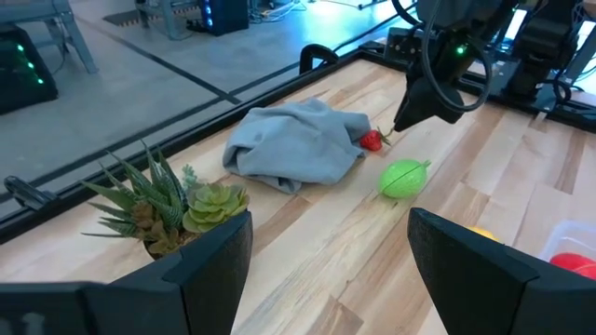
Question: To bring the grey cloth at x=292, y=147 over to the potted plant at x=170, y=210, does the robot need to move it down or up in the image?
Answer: down

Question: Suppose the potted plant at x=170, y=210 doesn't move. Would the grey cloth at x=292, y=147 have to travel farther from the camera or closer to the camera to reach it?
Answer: closer

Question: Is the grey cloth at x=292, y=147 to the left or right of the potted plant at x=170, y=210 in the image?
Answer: right

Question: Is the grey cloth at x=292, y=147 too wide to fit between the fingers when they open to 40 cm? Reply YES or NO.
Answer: NO.

